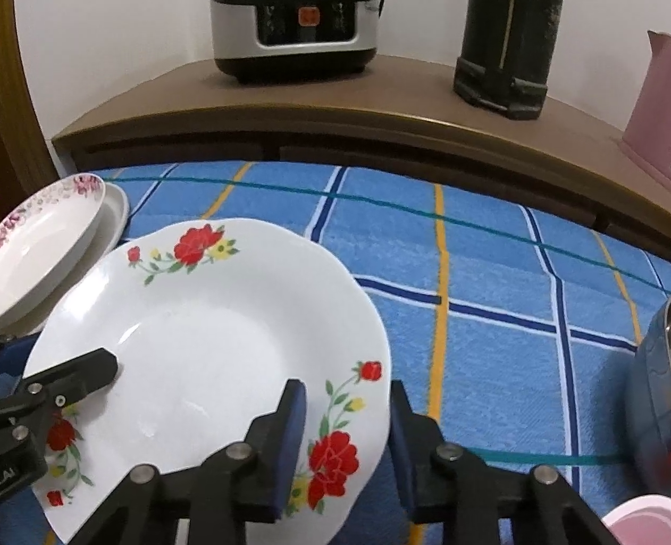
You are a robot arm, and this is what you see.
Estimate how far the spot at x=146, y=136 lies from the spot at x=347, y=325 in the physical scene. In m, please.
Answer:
0.339 metres
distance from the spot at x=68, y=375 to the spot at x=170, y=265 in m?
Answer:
0.081 metres
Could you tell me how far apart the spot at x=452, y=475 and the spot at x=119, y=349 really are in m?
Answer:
0.161 metres
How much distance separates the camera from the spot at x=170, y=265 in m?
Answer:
0.161 metres
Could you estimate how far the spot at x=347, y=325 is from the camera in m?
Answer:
0.129 metres
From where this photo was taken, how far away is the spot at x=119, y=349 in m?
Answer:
0.140 metres
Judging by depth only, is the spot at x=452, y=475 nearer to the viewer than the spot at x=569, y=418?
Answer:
Yes
